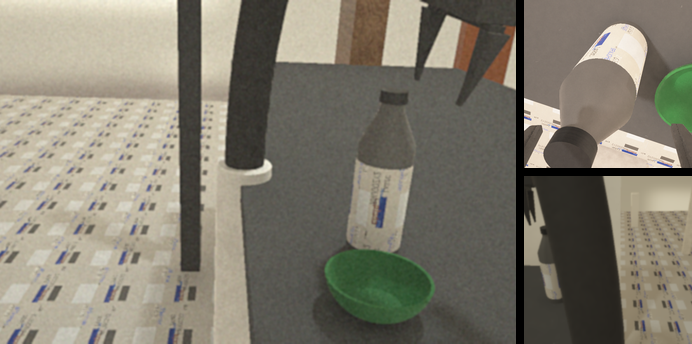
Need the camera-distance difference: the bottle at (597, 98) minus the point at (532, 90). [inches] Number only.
-8.7
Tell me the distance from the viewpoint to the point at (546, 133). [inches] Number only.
67.4
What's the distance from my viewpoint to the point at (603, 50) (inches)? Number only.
8.0
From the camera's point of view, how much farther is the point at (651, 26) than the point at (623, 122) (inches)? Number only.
4.0
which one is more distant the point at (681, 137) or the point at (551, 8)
point at (551, 8)
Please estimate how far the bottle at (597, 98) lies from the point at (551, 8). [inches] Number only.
7.5
